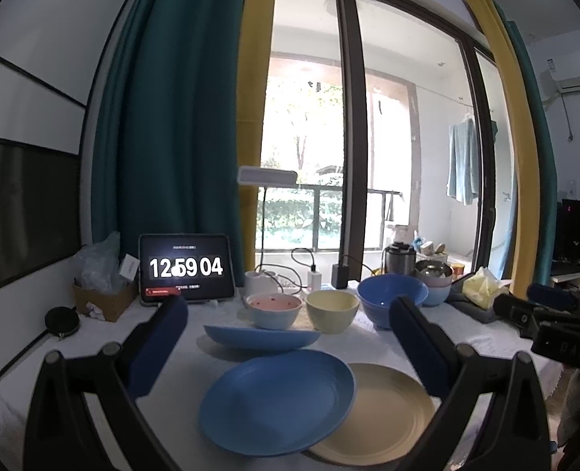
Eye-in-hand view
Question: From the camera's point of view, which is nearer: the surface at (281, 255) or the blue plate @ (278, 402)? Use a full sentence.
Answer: Between the blue plate @ (278, 402) and the surface at (281, 255), the nearer to the camera turns out to be the blue plate @ (278, 402).

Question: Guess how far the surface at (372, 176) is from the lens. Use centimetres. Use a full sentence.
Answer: The distance from the camera to the surface at (372, 176) is 235.4 cm.

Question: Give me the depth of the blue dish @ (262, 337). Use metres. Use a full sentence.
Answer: In camera coordinates, the blue dish @ (262, 337) has a depth of 0.312 m.

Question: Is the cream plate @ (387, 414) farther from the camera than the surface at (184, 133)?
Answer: No.

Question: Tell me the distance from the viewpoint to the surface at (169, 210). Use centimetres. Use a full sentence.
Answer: The z-distance from the camera to the surface at (169, 210) is 60.6 cm.

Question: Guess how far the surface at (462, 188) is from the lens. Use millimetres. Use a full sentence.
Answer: The surface at (462, 188) sits 1655 mm from the camera.

